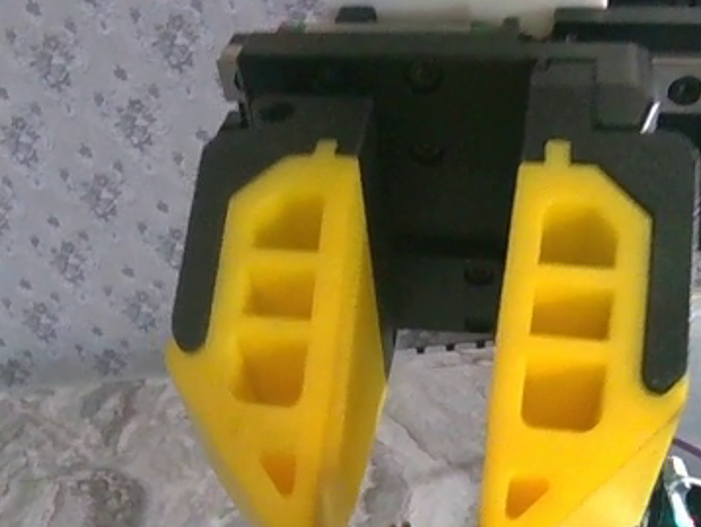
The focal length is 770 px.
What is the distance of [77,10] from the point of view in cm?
69.2

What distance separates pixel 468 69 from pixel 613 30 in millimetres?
28

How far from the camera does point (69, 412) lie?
730 millimetres

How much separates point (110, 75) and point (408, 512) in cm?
46.4

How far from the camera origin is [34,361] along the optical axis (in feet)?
2.85

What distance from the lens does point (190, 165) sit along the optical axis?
747 millimetres

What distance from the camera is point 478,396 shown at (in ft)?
2.12

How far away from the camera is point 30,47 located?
27.95 inches

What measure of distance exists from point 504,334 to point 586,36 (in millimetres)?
63

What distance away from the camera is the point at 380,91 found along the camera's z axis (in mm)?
137

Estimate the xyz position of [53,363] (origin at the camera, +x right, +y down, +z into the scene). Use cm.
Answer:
(-33.3, 11.3, 86.9)

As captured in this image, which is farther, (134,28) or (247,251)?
(134,28)

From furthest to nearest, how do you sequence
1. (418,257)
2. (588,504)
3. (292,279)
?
(418,257) > (292,279) > (588,504)

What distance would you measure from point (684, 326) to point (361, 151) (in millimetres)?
57

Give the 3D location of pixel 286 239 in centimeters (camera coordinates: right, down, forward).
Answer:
(-1.0, -0.4, 12.6)

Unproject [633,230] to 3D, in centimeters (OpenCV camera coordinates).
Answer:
(4.0, -0.5, 10.9)

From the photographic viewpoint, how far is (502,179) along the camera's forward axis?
0.14 meters

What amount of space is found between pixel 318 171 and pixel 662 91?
0.211ft

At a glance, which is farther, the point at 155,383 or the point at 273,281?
the point at 155,383

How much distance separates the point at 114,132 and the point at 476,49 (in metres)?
0.66

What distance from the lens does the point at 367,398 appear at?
137 millimetres

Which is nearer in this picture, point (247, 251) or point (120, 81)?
point (247, 251)

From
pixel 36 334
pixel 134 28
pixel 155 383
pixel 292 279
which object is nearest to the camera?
pixel 292 279
